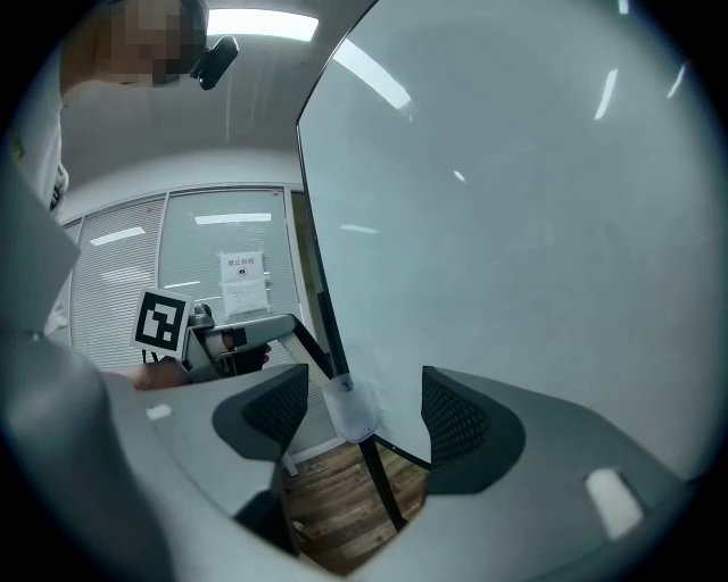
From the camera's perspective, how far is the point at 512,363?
108 mm

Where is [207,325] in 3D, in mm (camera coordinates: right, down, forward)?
(-165, 39, 141)

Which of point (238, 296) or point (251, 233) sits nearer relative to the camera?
point (238, 296)

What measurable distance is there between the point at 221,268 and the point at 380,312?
1.350 meters

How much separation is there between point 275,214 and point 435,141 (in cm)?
156.2

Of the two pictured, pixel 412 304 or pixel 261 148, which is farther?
pixel 261 148

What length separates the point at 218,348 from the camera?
14.9cm

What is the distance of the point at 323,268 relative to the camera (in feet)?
1.124

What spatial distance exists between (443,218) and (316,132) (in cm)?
37.7

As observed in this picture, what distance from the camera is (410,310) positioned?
0.188m

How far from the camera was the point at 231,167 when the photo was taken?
118.0cm

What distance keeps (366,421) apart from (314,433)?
1.354m

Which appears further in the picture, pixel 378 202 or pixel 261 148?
pixel 261 148

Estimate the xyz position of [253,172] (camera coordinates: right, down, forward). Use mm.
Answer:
(-1057, -1101, 1280)

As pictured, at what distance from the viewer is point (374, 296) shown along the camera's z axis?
23.3 centimetres

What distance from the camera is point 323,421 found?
116.5 centimetres

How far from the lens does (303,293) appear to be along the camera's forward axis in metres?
1.326

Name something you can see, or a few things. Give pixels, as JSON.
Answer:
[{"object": "clear box", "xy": [347, 413]}]
